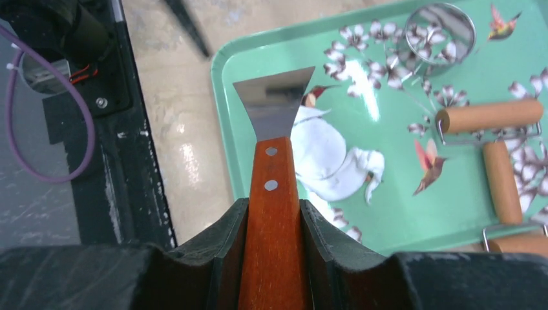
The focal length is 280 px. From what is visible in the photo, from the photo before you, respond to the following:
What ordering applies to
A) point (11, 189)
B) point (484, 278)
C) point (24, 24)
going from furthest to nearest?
point (11, 189), point (24, 24), point (484, 278)

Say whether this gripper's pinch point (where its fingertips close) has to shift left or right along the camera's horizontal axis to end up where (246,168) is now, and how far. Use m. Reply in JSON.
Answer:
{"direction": "left", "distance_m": 0.039}

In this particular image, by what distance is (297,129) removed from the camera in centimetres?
35.1

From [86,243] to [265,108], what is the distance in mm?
293

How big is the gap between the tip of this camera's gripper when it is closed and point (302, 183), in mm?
195

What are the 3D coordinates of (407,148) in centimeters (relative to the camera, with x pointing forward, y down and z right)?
(34.5, -1.2, 15.8)

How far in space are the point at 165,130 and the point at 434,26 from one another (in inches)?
14.97

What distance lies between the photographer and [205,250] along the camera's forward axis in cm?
7.9

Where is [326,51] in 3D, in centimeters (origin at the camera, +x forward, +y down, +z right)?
(36.9, -14.1, 6.2)

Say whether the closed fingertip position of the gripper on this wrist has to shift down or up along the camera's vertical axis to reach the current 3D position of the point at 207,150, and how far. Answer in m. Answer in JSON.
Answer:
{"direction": "up", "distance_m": 0.037}

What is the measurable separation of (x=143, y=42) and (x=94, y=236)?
264mm

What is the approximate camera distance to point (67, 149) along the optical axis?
36.0 centimetres

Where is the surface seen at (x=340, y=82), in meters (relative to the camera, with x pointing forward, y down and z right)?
(0.361, -0.099, 0.080)

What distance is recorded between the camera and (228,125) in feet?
1.177

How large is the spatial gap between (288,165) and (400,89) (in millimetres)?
272

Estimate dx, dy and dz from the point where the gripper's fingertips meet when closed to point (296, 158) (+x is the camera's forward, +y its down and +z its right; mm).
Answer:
(197, -27, 23)

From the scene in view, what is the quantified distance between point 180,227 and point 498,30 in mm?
481

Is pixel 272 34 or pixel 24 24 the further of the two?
pixel 272 34

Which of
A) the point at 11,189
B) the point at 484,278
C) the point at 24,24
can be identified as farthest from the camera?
the point at 11,189

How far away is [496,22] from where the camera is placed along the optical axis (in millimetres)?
365

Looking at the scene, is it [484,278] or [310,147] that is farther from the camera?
[310,147]

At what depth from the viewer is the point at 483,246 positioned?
1.055 feet

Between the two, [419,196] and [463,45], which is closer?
[419,196]

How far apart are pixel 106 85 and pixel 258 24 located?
217mm

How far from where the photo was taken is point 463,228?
0.327 m

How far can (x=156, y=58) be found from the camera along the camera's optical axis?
382mm

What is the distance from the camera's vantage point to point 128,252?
34mm
